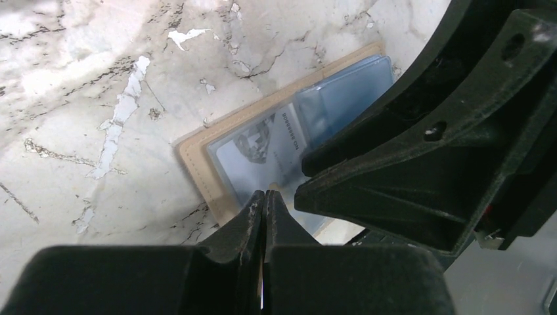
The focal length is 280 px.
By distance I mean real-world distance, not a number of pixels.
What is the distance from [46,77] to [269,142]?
0.106 meters

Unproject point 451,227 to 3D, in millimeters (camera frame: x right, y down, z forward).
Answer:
(78, 31, 130)

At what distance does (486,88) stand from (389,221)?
7.7 centimetres

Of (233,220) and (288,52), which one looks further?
(288,52)

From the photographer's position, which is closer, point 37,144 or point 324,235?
point 37,144

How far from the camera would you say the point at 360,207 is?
0.478 feet

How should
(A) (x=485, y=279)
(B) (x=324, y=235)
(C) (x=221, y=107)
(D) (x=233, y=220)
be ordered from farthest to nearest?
(A) (x=485, y=279) → (B) (x=324, y=235) → (C) (x=221, y=107) → (D) (x=233, y=220)

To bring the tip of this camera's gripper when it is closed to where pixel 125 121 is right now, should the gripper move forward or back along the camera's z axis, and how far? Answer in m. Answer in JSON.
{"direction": "back", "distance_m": 0.018}

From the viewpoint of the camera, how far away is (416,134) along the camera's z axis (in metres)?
0.112

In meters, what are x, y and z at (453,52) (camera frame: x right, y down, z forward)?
(0.075, -0.047, 0.122)

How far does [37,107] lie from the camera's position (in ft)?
0.373

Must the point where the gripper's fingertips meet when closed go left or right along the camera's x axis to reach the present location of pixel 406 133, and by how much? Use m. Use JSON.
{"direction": "right", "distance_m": 0.059}

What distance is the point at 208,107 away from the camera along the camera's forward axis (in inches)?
5.91

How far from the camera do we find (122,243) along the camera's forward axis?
0.140 m

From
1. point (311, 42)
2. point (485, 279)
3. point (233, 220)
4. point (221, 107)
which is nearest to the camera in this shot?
point (233, 220)

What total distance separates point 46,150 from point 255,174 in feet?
0.320

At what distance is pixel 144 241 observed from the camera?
14.5 centimetres

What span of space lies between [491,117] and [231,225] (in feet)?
0.319

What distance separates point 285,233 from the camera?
0.286ft

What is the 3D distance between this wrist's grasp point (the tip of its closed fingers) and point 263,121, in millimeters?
45

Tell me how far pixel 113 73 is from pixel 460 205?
16.3cm

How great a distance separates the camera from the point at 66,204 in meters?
0.125

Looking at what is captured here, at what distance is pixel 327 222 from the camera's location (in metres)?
0.213

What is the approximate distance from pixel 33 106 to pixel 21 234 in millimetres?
54

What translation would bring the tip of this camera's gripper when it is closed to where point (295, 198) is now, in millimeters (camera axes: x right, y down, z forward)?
(15, 1, 4)

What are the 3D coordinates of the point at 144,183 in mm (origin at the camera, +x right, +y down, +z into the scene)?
(-68, 11, 140)

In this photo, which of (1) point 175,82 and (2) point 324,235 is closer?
(1) point 175,82
